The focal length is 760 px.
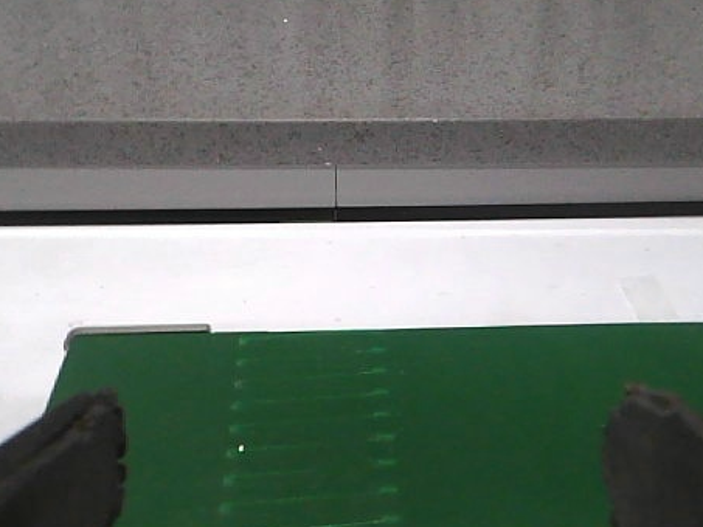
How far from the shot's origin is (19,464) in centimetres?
8.7

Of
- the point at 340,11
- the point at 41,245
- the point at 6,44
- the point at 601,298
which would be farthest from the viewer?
the point at 340,11

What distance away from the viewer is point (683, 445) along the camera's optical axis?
3.68 inches

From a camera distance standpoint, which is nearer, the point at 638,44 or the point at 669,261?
the point at 669,261

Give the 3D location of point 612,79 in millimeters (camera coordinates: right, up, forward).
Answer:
(212, 149, 621)

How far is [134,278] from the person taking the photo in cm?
57.1

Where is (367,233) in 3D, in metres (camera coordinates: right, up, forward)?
(0.013, 0.025, 0.618)

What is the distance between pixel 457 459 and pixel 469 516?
3.1cm

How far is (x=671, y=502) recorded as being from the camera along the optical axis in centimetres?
9.5

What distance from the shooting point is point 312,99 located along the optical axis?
591 mm

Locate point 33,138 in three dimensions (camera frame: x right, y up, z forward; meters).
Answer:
(-0.233, 0.092, 0.572)

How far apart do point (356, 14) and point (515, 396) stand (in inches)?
17.78

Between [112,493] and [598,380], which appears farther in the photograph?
[598,380]

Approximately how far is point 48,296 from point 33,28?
0.890 ft

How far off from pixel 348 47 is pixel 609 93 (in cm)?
22.2

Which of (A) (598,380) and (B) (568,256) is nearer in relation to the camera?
(A) (598,380)

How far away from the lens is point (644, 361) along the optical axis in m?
0.415

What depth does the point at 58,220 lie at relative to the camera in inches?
24.52

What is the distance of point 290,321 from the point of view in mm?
538

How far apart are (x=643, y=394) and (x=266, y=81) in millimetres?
539

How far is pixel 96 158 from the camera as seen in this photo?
0.585 meters

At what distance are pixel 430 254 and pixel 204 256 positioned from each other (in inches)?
6.93

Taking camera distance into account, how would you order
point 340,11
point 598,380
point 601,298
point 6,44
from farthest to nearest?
1. point 340,11
2. point 6,44
3. point 601,298
4. point 598,380
